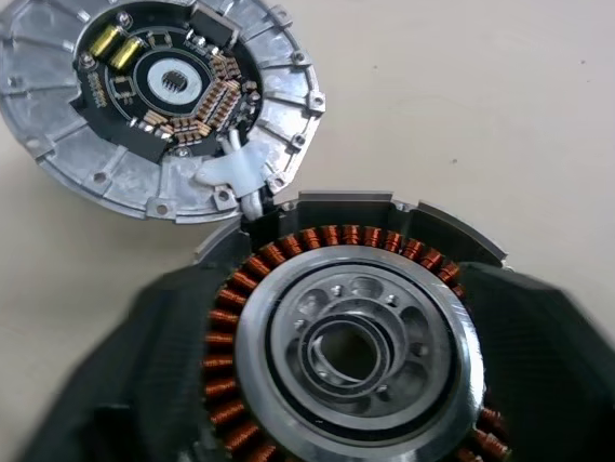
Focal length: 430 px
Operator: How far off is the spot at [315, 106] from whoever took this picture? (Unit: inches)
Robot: Depth: 5.0 inches.
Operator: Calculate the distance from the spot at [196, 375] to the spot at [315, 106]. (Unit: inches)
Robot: Close to 3.2 inches.
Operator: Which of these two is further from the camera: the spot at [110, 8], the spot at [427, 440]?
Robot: The spot at [110, 8] is the more distant one.
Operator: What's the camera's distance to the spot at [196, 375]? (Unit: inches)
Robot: Close to 3.3 inches.
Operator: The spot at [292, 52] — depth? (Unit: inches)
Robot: Its depth is about 5.1 inches.
